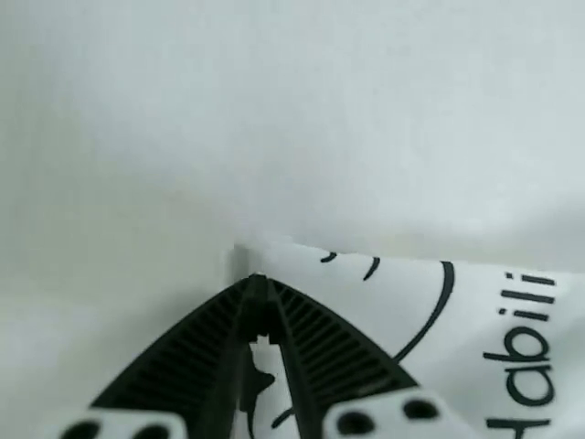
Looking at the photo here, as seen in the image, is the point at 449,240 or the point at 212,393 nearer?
the point at 212,393

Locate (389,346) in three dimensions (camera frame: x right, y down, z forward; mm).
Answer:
(36, 47, 155)

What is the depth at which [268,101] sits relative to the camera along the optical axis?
16.4cm

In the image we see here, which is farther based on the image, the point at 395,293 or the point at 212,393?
the point at 395,293

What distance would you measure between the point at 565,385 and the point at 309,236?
0.378 feet

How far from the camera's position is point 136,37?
0.520 ft

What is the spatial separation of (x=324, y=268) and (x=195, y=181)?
60mm

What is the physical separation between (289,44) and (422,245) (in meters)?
0.10

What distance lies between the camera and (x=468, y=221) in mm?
173

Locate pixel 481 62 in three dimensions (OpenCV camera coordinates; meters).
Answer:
(0.081, -0.068, 0.178)

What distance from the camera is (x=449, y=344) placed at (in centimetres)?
15.7

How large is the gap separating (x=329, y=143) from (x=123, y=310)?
101mm

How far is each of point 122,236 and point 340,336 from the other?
3.73 inches

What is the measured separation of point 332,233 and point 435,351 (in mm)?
59

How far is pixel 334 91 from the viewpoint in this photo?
0.551 feet

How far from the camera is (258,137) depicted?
0.16 meters

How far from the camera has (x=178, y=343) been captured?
0.314ft

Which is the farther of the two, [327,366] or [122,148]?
[122,148]

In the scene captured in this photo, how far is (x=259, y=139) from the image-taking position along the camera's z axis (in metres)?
0.16

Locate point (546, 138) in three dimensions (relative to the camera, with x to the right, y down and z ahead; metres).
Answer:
(0.110, -0.036, 0.180)

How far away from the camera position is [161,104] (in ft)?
0.52
